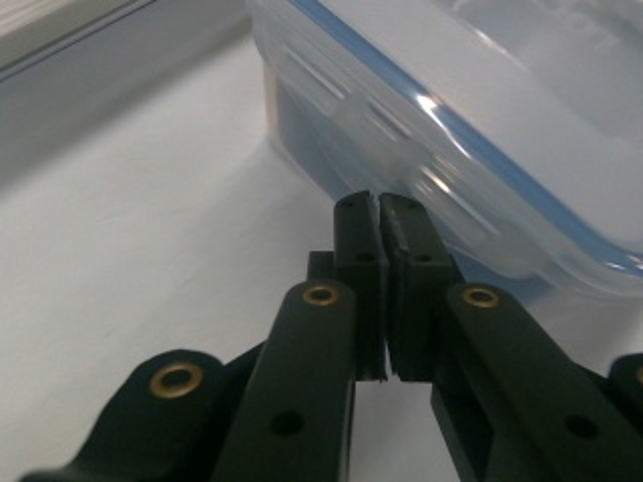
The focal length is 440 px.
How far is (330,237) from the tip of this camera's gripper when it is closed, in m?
0.038

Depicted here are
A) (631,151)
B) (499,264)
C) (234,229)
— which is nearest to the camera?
(499,264)

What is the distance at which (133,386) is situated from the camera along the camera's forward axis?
6.1 centimetres

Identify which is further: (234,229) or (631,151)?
(631,151)

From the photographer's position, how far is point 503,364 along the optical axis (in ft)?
0.197

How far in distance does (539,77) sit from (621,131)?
0.042 m

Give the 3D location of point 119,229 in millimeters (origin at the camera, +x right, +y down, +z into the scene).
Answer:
(-63, -3, 141)

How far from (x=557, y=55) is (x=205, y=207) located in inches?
6.82

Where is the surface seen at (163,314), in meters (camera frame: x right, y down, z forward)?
(-0.046, 0.022, 0.130)

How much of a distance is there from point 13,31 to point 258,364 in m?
0.158

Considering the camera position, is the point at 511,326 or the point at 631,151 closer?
the point at 511,326

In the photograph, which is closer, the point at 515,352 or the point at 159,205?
the point at 515,352

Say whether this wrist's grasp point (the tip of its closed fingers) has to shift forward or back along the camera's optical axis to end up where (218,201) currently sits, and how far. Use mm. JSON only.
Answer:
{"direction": "forward", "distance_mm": 37}

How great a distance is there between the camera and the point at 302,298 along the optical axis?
3.10 inches

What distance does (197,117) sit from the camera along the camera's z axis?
16.3 centimetres

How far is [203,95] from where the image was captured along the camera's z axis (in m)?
0.167

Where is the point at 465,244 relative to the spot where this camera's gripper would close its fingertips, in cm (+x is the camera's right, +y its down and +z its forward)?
(2.3, -0.1, 0.7)

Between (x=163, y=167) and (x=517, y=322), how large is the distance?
0.411 ft

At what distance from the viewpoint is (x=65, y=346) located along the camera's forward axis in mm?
124

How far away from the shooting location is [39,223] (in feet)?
0.457

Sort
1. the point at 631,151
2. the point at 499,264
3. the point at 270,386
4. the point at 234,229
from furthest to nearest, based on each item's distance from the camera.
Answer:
the point at 631,151 → the point at 234,229 → the point at 499,264 → the point at 270,386

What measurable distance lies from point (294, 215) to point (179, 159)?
45 mm

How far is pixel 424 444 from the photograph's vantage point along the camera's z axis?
0.395ft

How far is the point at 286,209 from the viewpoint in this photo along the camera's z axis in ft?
0.489

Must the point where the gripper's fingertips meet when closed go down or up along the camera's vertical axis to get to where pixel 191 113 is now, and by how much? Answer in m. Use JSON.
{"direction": "up", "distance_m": 0.049}

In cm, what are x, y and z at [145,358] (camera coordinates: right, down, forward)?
(-4.9, 3.3, 12.4)

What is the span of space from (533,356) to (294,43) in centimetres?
9.0
